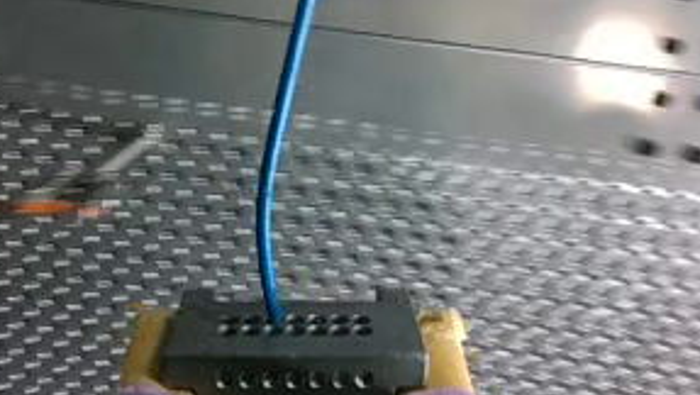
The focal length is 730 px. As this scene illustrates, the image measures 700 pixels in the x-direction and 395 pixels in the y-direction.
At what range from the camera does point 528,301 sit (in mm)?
489

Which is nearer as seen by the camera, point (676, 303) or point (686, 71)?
point (686, 71)

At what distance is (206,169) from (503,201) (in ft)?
0.618

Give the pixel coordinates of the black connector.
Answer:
[293,345]

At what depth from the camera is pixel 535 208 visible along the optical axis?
1.551 ft

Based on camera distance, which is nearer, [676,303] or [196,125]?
[196,125]

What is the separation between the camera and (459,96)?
45.3 cm

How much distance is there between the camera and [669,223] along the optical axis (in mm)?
478

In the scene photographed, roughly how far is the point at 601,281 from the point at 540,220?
0.058 m

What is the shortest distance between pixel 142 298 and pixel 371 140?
0.186m

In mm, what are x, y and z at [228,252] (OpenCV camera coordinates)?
(-80, 36, 475)

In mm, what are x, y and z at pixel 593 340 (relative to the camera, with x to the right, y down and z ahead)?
(160, 94, 497)

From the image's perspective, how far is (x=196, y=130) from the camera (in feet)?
1.491

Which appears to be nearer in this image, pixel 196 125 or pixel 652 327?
pixel 196 125

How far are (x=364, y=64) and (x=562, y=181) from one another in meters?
0.142

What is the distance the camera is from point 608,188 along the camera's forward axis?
471 mm

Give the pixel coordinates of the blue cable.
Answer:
(279, 137)

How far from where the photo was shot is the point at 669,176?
0.469 metres

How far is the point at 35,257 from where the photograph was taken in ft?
1.552
